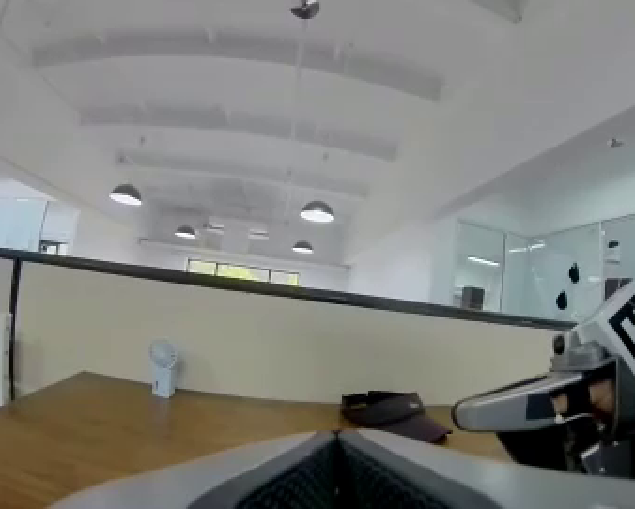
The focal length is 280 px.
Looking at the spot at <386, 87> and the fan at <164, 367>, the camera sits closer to the fan at <164, 367>.
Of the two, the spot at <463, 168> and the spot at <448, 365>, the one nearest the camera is the spot at <448, 365>.
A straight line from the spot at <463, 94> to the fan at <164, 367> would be 3.55 m long.
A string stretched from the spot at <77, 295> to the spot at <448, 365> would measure 1.00 m.
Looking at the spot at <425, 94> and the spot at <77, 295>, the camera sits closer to the spot at <77, 295>.
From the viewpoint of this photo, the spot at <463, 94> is 2.75 m away.
